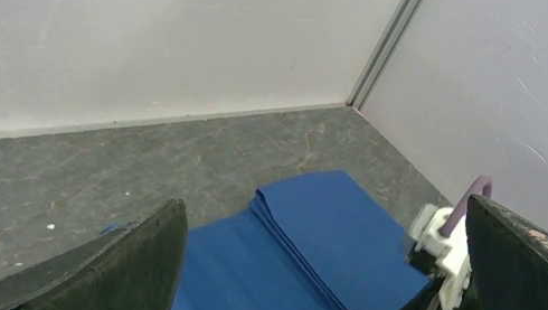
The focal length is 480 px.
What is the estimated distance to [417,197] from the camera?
0.847 m

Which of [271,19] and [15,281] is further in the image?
[271,19]

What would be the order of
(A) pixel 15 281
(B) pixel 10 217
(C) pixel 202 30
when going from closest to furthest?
1. (A) pixel 15 281
2. (B) pixel 10 217
3. (C) pixel 202 30

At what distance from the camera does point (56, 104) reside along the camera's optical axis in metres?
0.663

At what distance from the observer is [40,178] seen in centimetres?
59.6

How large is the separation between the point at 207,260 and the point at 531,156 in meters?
0.563

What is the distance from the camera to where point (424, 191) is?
0.868 m

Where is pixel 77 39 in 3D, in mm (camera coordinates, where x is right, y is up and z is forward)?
(-238, 142, 620)

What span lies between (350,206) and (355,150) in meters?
0.196

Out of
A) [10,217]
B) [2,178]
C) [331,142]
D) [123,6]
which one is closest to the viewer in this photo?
[10,217]

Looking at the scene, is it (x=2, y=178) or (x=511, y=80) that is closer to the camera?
(x=2, y=178)

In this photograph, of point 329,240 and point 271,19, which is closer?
point 329,240

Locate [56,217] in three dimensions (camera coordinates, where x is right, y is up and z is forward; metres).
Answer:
(-0.236, -0.069, 0.561)

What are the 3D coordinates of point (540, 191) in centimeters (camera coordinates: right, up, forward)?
(45.2, -6.3, 77.1)

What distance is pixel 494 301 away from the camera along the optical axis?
117 millimetres

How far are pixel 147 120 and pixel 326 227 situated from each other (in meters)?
0.310

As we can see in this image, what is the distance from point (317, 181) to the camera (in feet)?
2.355

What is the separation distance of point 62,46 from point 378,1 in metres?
0.548

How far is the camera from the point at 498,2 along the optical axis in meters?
0.792

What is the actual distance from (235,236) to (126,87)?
26.6cm

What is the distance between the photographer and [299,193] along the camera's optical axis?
0.677 metres

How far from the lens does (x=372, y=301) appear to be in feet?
1.956

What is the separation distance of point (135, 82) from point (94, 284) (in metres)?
0.647
